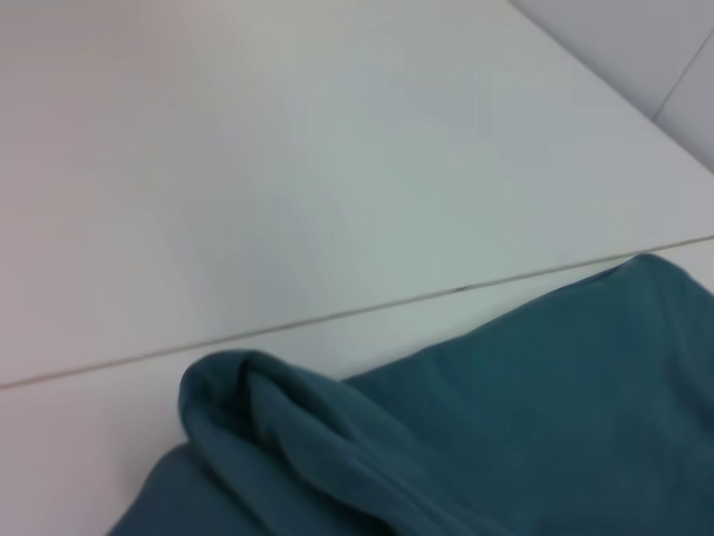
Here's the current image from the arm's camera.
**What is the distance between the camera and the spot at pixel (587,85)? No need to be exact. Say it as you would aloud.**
Eighty-six centimetres.

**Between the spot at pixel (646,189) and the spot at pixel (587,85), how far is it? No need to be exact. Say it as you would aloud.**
Twenty-two centimetres.

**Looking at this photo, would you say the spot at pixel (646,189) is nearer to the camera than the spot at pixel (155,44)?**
No.

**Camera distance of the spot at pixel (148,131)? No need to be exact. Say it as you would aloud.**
Fifty-one centimetres.

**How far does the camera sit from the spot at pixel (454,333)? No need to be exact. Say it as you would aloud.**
Forty-six centimetres.

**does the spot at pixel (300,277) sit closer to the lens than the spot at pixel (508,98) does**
Yes.

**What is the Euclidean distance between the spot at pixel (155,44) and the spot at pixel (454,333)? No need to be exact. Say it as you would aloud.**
Thirty-seven centimetres.

